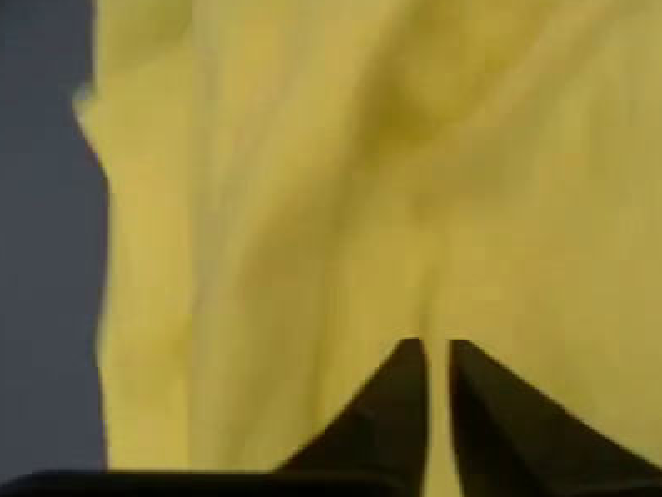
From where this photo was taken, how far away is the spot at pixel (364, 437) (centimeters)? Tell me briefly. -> Along the camera's viewing axis, the spot at pixel (364, 437) is 6.5 centimeters out.
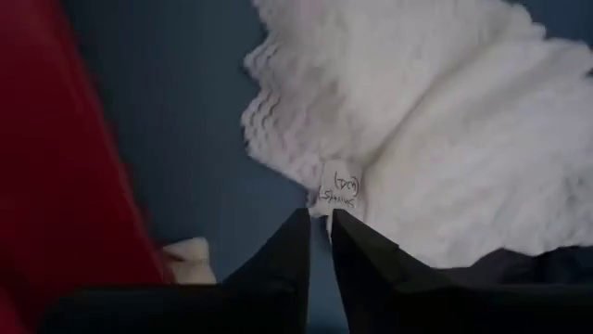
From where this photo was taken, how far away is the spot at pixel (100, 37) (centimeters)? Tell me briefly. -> Along the camera's viewing axis, the spot at pixel (100, 37) is 21.6 centimeters out.
